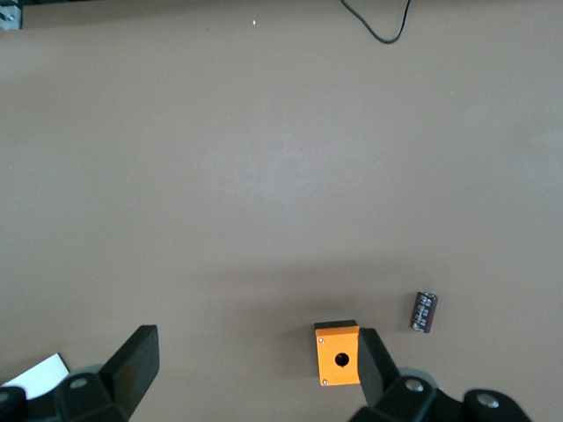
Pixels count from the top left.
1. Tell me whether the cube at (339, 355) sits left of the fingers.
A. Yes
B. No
B. No
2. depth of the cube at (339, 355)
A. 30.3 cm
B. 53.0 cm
B. 53.0 cm
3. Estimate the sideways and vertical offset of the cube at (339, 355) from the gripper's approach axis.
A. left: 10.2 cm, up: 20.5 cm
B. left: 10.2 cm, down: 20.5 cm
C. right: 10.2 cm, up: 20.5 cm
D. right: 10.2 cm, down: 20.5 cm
D. right: 10.2 cm, down: 20.5 cm
